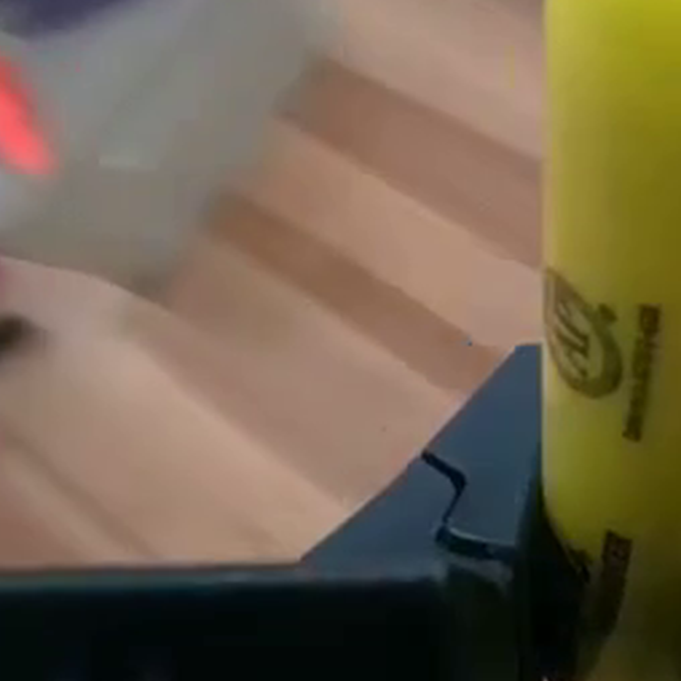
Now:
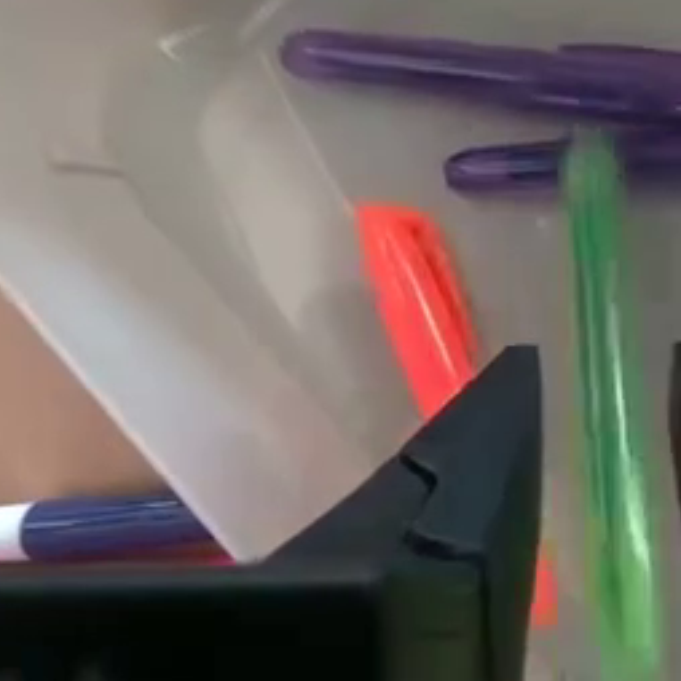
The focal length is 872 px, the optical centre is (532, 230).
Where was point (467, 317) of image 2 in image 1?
[25, 99]
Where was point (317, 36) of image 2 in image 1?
out of view
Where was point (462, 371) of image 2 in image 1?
[17, 119]
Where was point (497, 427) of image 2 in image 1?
on the gripper
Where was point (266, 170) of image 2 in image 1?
out of view
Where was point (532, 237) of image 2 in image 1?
[57, 51]
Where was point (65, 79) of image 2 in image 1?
out of view
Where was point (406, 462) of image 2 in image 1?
on the gripper
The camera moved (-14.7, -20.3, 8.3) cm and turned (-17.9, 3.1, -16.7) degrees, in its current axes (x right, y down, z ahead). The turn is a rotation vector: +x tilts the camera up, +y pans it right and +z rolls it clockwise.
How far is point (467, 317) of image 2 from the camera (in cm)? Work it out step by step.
Same point in image 1: (25, 99)
Lens distortion: small
With the camera's turn undone = (25, 99) rotated by (17.9, -3.1, 16.7) degrees = (-2, -393)
Parallax in y = -393 - 317 = -710 px
Pixels from centre = -393 - 230 = -623 px
Depth = (focal length · move down - pixels from centre · move ahead) / parallax = (872 · (-20.3) - (-623) · 8.3) / (-710) = (-17701.6 - (-5170.9)) / (-710) = -12530.7 / (-710) = 17.6 cm
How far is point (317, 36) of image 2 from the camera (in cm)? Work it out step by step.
Same point in image 1: out of view, so can't triangulate
Estimated depth ≈ 17.2 cm
